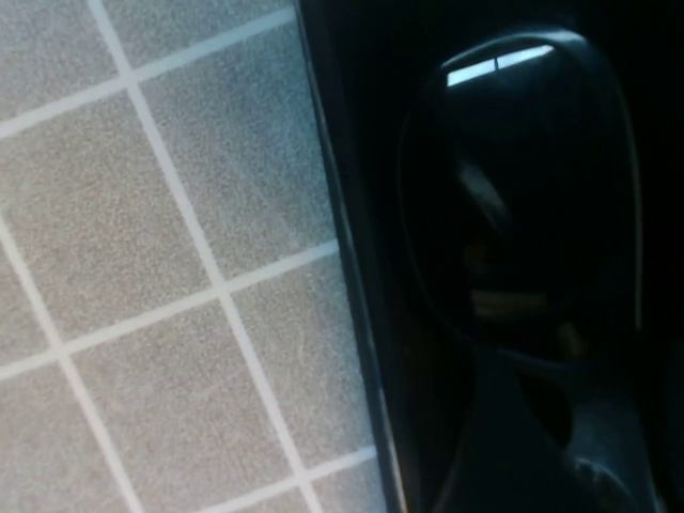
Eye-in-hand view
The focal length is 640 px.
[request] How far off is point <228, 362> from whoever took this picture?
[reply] 145 mm
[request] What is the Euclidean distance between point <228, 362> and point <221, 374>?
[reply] 3 mm
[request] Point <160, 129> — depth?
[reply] 136 mm
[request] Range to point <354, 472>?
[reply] 149 mm
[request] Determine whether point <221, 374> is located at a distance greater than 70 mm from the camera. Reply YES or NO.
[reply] YES
